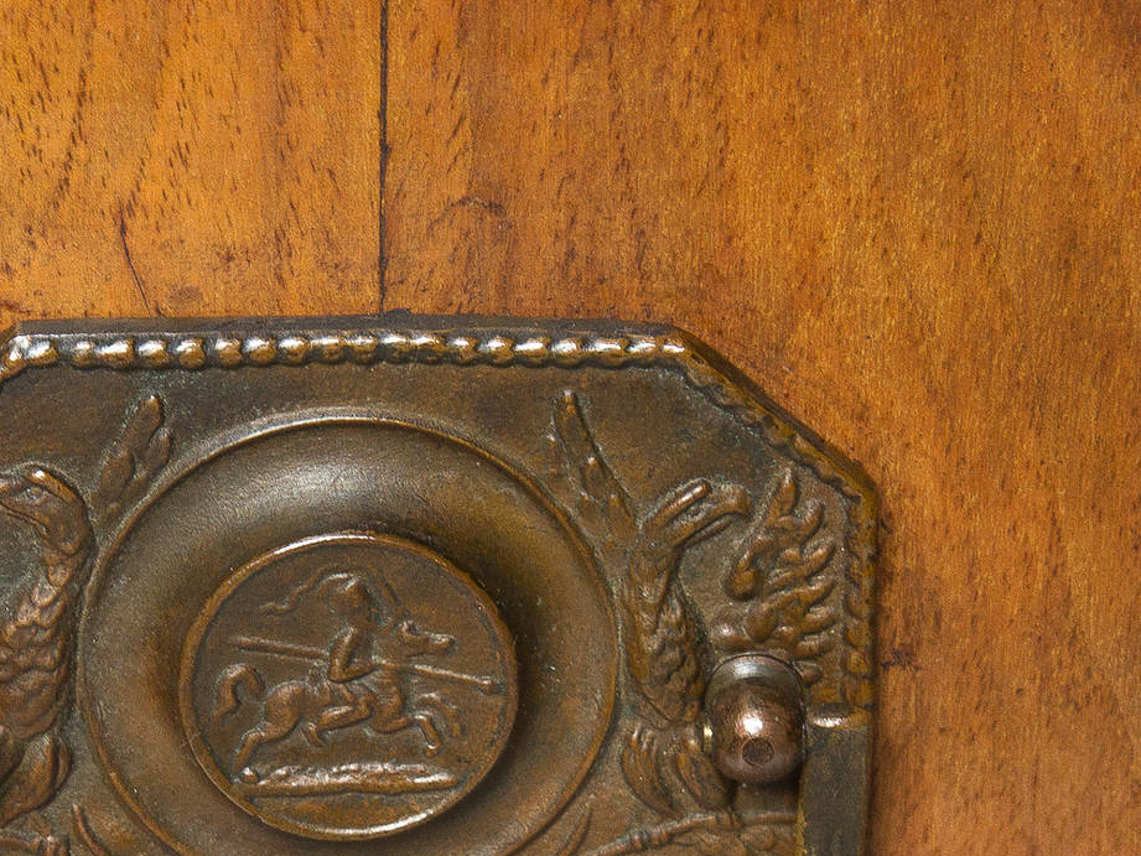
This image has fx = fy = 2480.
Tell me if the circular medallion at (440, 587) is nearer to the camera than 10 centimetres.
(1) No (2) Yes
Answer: (1)
